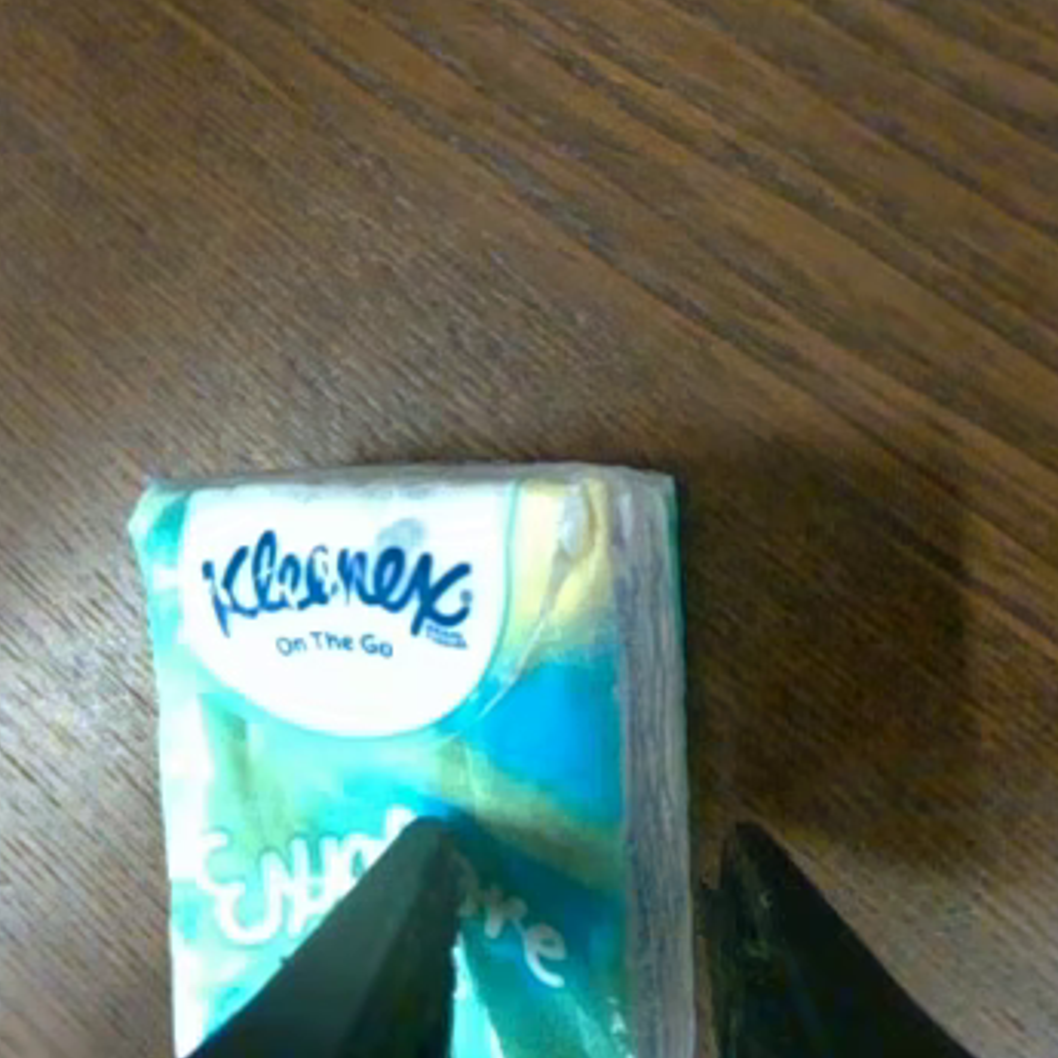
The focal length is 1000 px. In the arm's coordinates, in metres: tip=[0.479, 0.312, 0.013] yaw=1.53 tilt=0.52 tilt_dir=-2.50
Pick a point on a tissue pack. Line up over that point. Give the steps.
Tissue pack: pixel (412, 722)
Going straight down, the gripper lands at: (577, 871)
Gap right in the image ≈ -0.012 m
Gap up in the image ≈ 0.016 m
Image right, in the arm's axes = (cos(yaw), sin(yaw)) = (cos(1.53), sin(1.53)) = (0.041, 0.999)
Image up, in the arm's axes = (-sin(yaw), cos(yaw)) = (-0.999, 0.041)
Move = gap right · image right + gap up · image up = -0.012 · (0.041, 0.999) + 0.016 · (-0.999, 0.041) = (-0.016, -0.011) m
Target = tip + move = (0.479, 0.312) + (-0.016, -0.011) = (0.463, 0.301) m
Length of the move = √((-0.016)² + (-0.011)²) = 0.019 m
Already lined up (within 0.02 m)? 0.019 < 0.02, so yes
